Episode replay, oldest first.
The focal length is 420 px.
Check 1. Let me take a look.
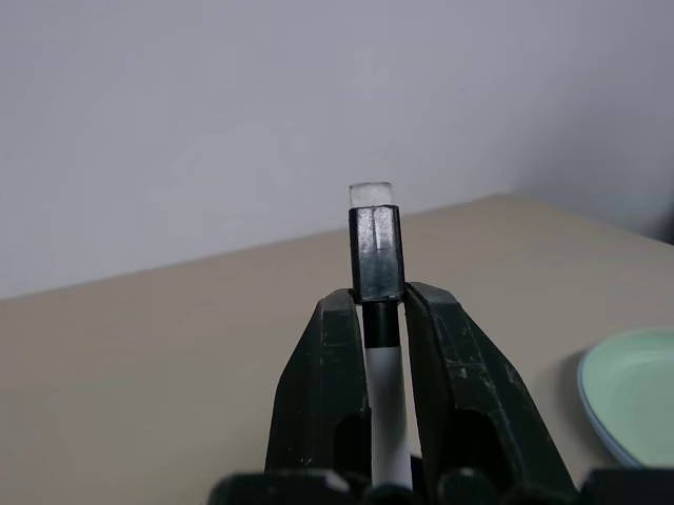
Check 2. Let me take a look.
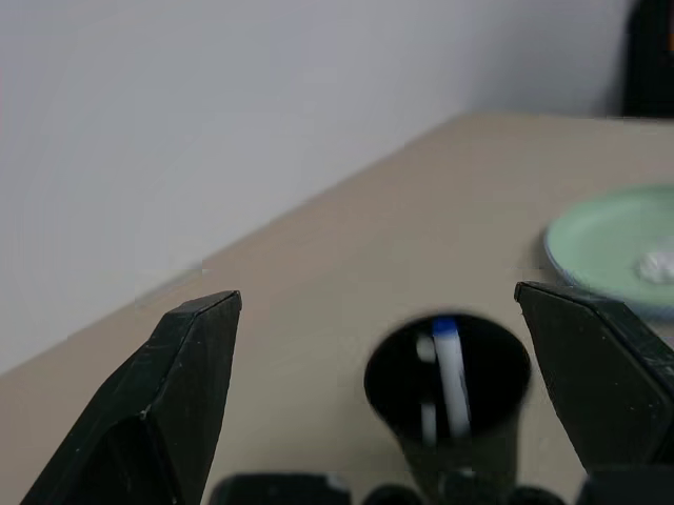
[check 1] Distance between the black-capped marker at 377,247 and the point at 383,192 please 1.5 cm.
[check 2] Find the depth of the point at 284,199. 70.3 cm.
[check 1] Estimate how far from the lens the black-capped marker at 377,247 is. 10.8 cm.
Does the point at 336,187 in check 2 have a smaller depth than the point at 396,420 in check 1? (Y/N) N.
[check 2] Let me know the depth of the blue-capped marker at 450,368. 22.5 cm.
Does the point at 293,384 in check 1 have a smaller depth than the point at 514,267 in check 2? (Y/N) Y.
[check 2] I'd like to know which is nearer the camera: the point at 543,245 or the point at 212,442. The point at 212,442.
